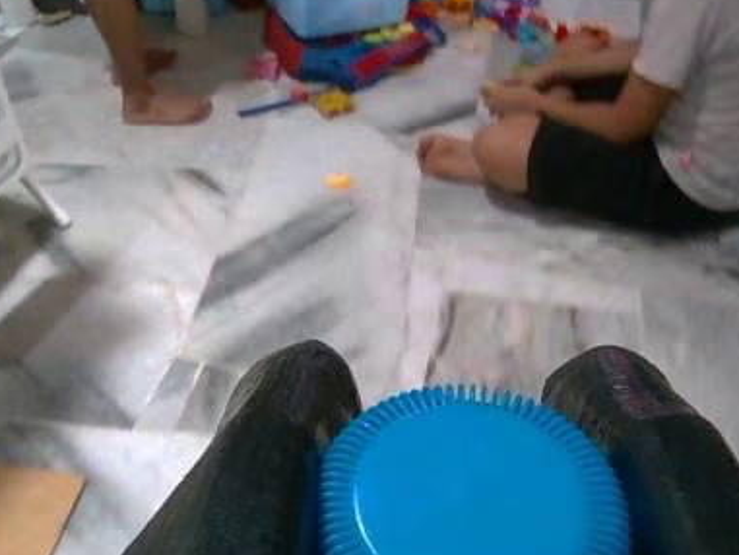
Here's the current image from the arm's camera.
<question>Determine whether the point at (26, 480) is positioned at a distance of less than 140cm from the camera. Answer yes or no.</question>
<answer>Yes.</answer>
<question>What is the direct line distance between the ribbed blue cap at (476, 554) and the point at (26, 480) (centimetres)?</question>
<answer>102.7</answer>
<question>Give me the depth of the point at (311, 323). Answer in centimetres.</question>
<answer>119.5</answer>
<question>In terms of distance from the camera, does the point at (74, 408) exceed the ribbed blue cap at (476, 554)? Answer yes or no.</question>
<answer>Yes.</answer>
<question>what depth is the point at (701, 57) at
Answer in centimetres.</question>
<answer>119.5</answer>
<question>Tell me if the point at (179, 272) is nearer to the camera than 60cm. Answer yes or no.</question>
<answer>No.</answer>
